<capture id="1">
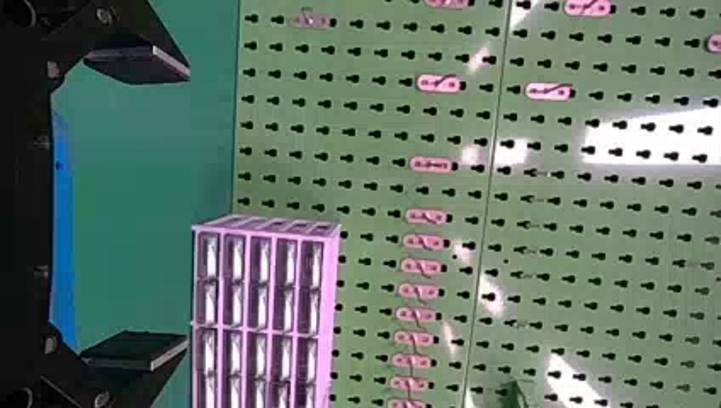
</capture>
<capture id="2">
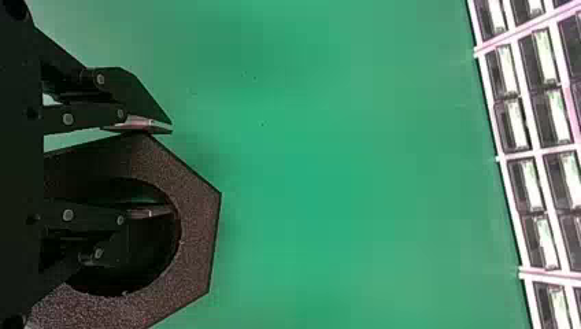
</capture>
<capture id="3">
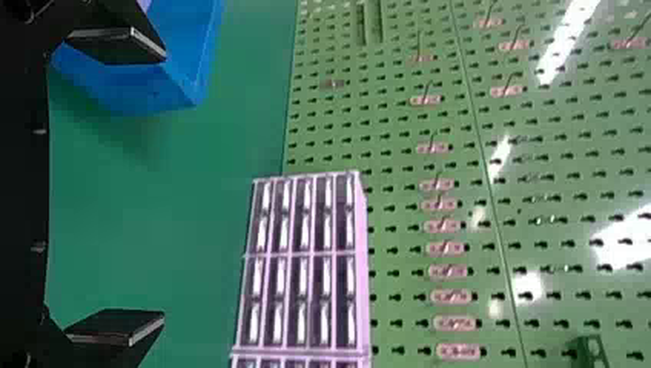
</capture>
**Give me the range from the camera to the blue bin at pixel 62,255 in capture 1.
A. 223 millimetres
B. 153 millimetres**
A. 223 millimetres

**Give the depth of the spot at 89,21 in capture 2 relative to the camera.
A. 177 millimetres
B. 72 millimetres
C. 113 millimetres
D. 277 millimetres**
D. 277 millimetres

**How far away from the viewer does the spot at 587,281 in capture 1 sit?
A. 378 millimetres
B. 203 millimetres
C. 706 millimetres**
C. 706 millimetres

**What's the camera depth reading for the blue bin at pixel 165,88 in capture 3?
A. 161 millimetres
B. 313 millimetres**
B. 313 millimetres

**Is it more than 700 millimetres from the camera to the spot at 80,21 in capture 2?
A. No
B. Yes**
A. No

